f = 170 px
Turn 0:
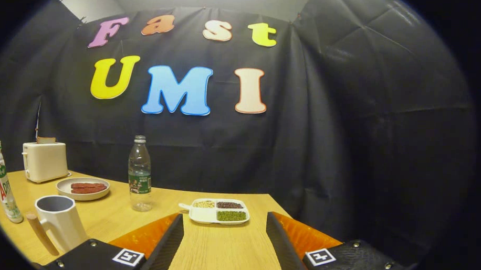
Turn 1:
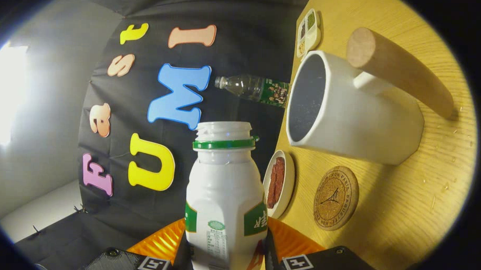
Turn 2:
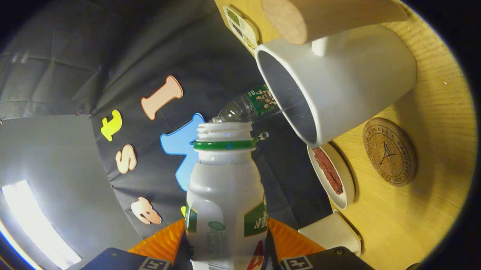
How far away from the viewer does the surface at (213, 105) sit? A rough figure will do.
approximately 80 centimetres
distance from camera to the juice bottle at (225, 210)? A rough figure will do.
approximately 8 centimetres
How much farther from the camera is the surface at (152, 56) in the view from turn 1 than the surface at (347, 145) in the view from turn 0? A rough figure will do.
14 centimetres
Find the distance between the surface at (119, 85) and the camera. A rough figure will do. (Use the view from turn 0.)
approximately 73 centimetres
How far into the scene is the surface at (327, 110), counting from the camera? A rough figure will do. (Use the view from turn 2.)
approximately 7 centimetres
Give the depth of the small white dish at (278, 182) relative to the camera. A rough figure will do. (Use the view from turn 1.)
approximately 35 centimetres
